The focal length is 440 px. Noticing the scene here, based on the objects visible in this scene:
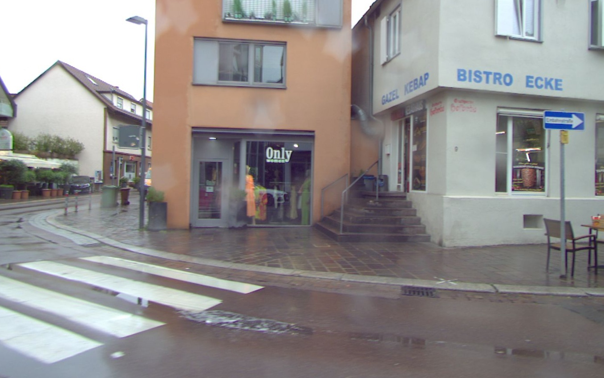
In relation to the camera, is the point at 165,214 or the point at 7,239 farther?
the point at 165,214

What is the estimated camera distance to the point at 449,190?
402 inches

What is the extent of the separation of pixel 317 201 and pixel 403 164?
280cm

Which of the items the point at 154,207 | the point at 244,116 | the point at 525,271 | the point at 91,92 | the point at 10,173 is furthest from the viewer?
the point at 91,92

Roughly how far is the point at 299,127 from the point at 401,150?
3.08m

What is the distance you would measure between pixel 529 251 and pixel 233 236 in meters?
7.72

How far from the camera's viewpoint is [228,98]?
42.5 ft

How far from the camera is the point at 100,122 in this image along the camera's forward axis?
37.4 meters

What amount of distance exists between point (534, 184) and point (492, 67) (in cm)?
302

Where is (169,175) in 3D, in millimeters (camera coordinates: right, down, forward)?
(-3920, -387, 12744)

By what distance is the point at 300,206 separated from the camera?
1383cm

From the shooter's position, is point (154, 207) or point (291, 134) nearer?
point (154, 207)

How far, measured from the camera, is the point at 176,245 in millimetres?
12786

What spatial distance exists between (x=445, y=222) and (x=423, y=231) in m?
0.67

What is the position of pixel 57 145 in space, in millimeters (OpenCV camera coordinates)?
(-20002, -3369, 34541)

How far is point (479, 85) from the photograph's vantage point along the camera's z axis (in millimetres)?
10243

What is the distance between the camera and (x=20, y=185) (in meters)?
26.7

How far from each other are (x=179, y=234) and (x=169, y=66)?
4.80m

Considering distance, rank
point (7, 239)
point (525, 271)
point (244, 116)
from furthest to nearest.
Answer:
point (244, 116) > point (525, 271) > point (7, 239)

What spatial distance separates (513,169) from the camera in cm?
1090

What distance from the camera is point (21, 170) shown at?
26267 mm

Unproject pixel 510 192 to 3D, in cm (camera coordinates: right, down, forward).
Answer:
(488, 8, 1067)
